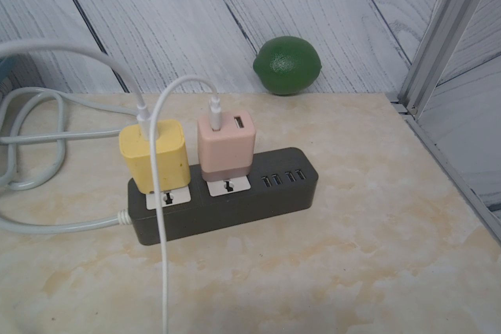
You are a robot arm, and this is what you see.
will need to grip the connector @ (227, 146), how wide is it
38 millimeters.
Along the viewing direction, how far away is the connector @ (227, 146)?
171 millimeters.
